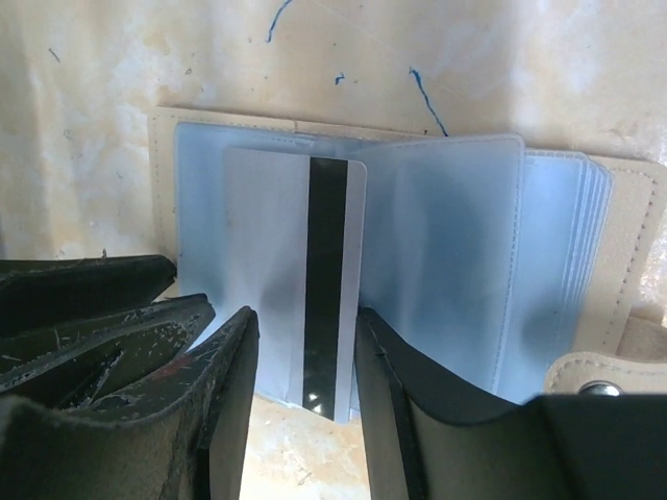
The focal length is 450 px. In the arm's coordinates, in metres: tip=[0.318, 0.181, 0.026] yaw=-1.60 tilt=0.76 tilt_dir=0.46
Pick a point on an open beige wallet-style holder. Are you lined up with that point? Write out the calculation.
Open beige wallet-style holder: pixel (633, 209)
Going straight down, the gripper lands at: (307, 314)
Error right in the picture ~ 0.089 m
Error up in the picture ~ 0.040 m
Picture right, in the arm's axes = (cos(yaw), sin(yaw)) = (cos(-1.60), sin(-1.60)) = (-0.029, -1.000)
Picture up, in the arm's axes = (-sin(yaw), cos(yaw)) = (1.000, -0.029)
Move = error right * picture right + error up * picture up = 0.089 * (-0.029, -1.000) + 0.040 * (1.000, -0.029) = (0.037, -0.090) m
New position = tip + move = (0.318, 0.181) + (0.037, -0.090) = (0.355, 0.091) m
Length of the move = sqrt(0.037**2 + (-0.090)**2) = 0.097 m
Lined up (within 0.02 m)? 0.097 >= 0.02, so no
